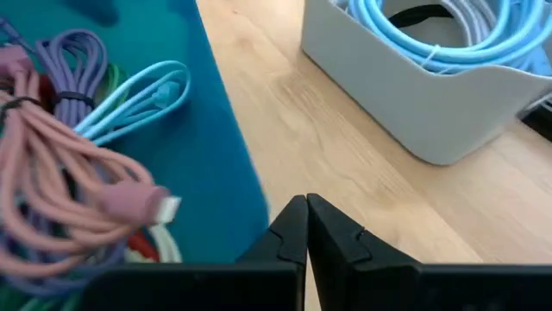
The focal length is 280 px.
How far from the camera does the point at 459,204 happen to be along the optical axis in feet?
0.60

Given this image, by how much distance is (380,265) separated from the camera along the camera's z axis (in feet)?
0.18

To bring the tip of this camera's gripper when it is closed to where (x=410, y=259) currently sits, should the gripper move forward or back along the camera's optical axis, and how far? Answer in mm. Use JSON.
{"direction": "back", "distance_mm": 50}

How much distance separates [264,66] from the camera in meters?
0.25

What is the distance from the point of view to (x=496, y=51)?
0.17 m

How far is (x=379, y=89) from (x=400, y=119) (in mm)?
26

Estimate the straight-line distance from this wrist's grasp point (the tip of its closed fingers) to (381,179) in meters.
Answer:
0.10

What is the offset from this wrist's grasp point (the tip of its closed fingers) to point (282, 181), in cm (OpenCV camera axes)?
(-0.8, -0.3, 6.2)

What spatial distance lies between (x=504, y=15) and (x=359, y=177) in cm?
14.9

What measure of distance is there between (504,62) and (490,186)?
0.275ft

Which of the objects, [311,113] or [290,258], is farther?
[311,113]

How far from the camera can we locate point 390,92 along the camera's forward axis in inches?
7.60

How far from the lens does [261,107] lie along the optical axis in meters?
0.21

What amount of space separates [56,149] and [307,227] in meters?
0.10

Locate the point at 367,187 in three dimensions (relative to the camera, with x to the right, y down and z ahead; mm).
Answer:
(58, 20, 179)

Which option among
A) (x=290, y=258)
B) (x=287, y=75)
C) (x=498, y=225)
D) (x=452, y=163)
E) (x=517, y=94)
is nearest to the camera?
(x=290, y=258)

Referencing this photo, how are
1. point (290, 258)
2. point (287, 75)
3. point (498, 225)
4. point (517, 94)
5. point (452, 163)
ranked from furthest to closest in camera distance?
1. point (287, 75)
2. point (452, 163)
3. point (498, 225)
4. point (517, 94)
5. point (290, 258)

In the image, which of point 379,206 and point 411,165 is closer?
point 379,206

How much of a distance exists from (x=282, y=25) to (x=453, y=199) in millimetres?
232

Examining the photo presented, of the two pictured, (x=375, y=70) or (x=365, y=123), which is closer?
(x=375, y=70)

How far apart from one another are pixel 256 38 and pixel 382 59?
0.14 meters

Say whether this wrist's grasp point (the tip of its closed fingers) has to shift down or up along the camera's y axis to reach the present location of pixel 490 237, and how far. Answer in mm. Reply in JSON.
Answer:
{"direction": "down", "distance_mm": 31}

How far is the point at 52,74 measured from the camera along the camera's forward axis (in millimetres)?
139

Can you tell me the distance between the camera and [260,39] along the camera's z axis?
0.27 meters

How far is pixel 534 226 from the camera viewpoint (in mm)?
180

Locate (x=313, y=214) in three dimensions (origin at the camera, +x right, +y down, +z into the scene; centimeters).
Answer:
(1.1, 1.8, 8.4)

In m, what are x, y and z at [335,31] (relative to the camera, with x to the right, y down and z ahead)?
(0.045, -0.098, 0.217)
